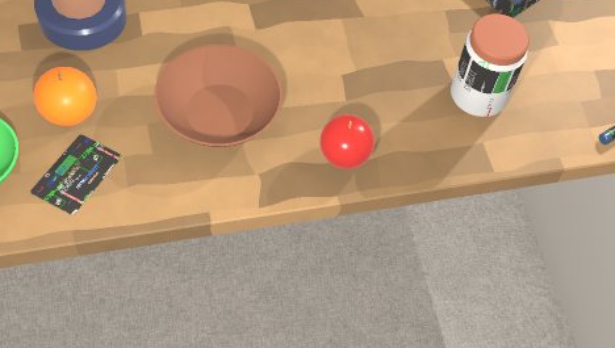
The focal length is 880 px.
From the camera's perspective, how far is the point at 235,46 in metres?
1.012

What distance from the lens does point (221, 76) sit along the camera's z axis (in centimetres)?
102.3

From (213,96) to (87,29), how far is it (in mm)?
157

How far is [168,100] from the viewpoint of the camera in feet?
3.243

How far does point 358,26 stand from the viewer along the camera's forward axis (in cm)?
108.9

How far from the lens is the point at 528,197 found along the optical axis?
202.7cm

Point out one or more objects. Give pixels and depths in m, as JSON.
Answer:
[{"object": "card", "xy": [76, 174], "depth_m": 0.955}, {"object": "bowl", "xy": [218, 95], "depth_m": 1.016}, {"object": "jar", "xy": [489, 65], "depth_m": 0.948}]

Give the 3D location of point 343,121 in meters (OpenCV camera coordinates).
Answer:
(0.039, -0.057, 0.946)

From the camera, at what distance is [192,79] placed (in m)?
1.014

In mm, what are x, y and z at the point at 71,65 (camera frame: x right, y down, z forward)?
(-267, -124, 1030)

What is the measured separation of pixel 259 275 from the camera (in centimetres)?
192.6

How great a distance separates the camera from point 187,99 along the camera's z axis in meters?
1.008
